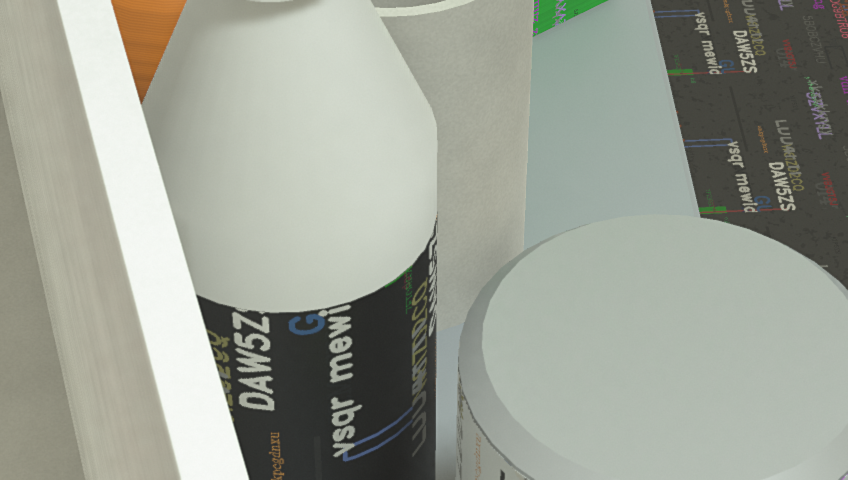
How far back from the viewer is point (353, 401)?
16.36 inches

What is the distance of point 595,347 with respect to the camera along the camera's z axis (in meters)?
0.384

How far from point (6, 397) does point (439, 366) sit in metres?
0.102

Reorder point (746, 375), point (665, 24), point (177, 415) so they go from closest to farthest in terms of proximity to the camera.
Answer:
point (177, 415) < point (746, 375) < point (665, 24)

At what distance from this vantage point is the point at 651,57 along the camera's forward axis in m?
0.620

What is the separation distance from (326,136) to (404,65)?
2.6 cm

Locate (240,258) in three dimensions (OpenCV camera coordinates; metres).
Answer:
(-0.032, 0.003, 0.388)

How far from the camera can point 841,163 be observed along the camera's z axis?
1994 millimetres

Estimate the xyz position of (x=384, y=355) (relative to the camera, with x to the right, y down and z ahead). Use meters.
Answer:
(-0.007, 0.021, 0.413)

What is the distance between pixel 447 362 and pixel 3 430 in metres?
0.105

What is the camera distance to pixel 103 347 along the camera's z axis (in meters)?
0.317

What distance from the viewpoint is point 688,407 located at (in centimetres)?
37.4

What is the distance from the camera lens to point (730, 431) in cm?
37.0

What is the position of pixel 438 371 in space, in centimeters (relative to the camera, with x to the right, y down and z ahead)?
(0.3, 3.1, 53.2)

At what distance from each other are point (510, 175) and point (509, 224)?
1.6cm

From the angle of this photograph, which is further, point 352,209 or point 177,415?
point 352,209

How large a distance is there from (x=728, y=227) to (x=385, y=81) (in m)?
0.069

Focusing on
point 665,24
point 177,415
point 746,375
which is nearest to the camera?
point 177,415

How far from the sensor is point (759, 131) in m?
2.026

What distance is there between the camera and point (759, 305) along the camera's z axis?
15.41 inches

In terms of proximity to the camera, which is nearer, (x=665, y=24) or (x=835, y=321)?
(x=835, y=321)

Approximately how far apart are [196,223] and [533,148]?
21.7 cm
